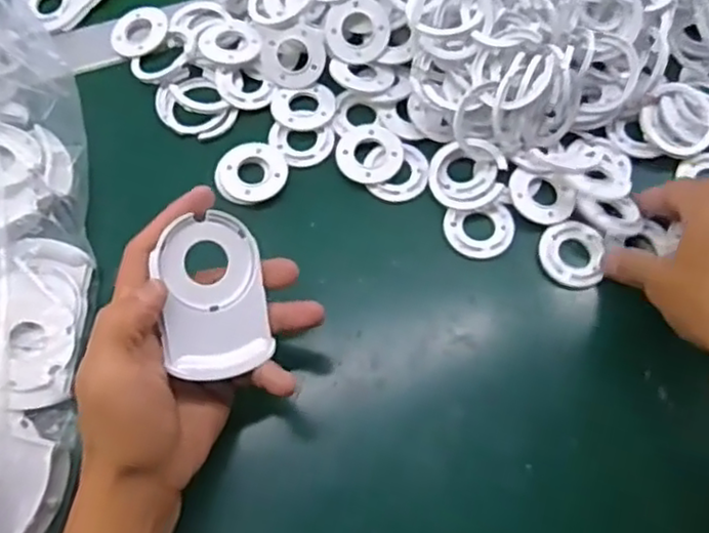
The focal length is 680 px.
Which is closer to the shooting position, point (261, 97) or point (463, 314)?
point (463, 314)

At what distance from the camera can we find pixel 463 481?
1.242 feet

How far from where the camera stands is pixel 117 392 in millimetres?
314

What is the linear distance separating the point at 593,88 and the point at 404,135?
13.4 cm

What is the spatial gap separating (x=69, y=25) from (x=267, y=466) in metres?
0.36

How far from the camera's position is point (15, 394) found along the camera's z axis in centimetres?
38.3

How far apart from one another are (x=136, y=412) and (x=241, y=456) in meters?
0.09

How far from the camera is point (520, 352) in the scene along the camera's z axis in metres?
0.41

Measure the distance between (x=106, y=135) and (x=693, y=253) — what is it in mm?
372

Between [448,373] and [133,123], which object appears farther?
[133,123]

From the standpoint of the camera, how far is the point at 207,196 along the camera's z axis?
1.167ft

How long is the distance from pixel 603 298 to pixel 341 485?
7.72 inches

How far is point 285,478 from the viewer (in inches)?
15.13

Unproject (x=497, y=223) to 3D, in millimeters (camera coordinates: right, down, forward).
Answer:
(93, -28, 442)

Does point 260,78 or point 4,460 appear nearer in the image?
point 4,460

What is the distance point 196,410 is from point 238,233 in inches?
3.82

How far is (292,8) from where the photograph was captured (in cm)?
46.5

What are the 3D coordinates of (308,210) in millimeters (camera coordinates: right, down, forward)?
(-30, -37, 447)

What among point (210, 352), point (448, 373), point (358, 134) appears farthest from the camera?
point (358, 134)

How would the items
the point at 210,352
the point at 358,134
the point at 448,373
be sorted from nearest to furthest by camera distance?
the point at 210,352 < the point at 448,373 < the point at 358,134

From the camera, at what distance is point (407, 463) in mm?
385

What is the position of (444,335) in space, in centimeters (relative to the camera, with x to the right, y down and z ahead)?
(5.5, 4.2, 41.5)

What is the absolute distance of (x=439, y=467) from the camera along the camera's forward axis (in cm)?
38.3
